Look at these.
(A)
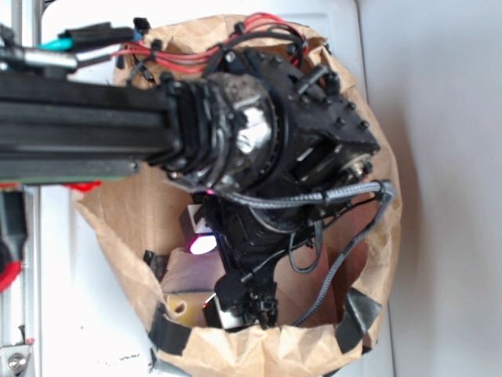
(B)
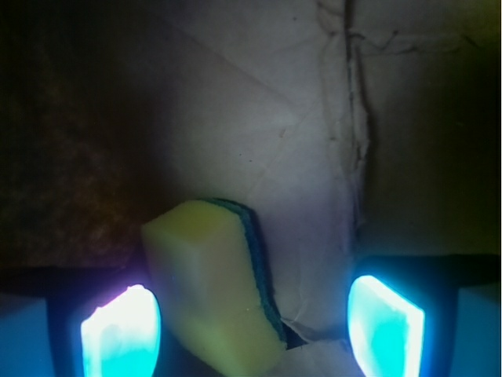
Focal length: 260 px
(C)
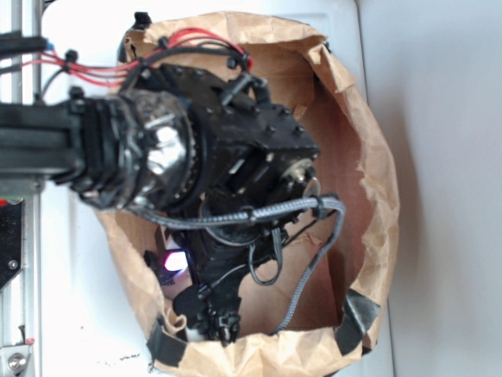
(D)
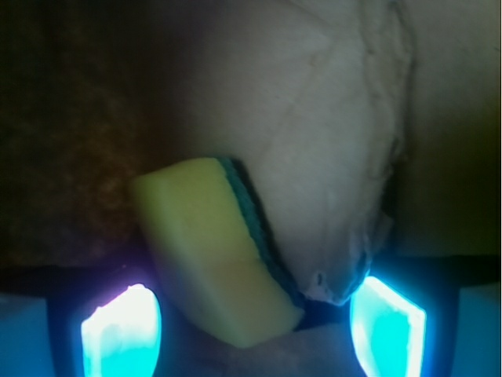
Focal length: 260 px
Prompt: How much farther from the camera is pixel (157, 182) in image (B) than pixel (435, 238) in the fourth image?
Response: 2.7 cm.

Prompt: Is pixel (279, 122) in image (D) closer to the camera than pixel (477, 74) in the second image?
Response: No.

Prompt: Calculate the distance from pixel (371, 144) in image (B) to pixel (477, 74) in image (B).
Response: 2.9 cm.

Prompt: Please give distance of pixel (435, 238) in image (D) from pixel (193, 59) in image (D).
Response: 9.5 cm.

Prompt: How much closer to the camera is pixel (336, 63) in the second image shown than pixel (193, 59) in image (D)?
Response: 2.3 cm.

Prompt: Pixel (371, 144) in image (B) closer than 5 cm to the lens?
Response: No.

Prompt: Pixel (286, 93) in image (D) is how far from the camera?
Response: 8.1 cm.

